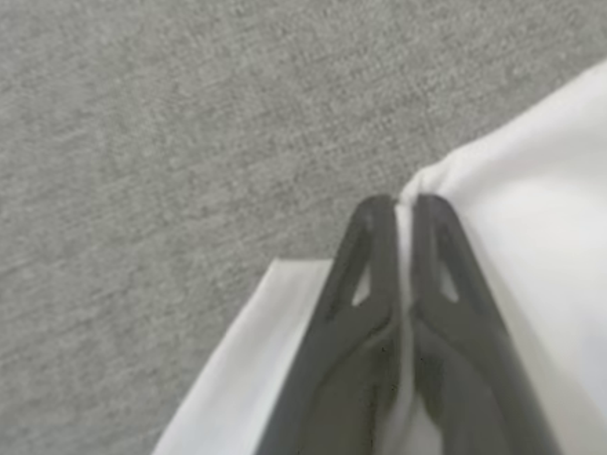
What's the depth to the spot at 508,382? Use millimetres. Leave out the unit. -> 69
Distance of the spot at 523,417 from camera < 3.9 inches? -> Yes.
